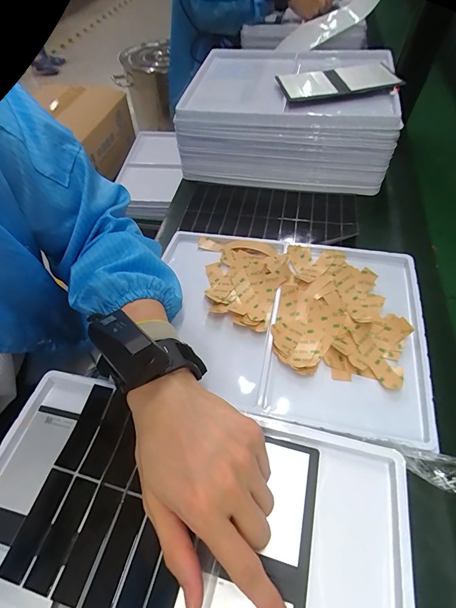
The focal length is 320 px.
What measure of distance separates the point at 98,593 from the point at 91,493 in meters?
0.062

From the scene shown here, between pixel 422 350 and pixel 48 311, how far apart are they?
0.392m

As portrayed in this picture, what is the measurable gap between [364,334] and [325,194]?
0.273 metres

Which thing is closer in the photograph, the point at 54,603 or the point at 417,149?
the point at 54,603

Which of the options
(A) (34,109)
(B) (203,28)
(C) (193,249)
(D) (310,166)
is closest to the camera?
(A) (34,109)

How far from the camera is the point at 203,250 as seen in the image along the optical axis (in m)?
0.452

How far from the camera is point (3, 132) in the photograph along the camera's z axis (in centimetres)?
25.8

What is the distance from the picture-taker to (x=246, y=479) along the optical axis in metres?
0.212

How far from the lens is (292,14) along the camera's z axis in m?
1.160

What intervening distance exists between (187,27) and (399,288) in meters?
1.145

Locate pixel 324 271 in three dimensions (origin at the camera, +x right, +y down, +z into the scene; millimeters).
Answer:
(120, -41, 404)

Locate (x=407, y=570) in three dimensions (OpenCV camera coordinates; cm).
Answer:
(12.8, 18.9, 23.0)

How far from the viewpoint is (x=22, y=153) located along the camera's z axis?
0.891ft

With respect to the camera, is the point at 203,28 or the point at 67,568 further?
the point at 203,28

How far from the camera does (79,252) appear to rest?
1.124 feet

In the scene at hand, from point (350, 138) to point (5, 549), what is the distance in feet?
1.851

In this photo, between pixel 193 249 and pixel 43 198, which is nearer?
pixel 43 198

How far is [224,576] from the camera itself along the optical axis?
219 mm

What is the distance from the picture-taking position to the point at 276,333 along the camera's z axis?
354 millimetres

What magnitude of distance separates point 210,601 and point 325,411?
0.173m

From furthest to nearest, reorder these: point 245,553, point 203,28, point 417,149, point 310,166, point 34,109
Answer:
1. point 203,28
2. point 417,149
3. point 310,166
4. point 34,109
5. point 245,553

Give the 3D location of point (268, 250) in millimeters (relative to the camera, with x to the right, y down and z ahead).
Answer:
(54, -72, 433)

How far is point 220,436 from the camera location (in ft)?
0.739
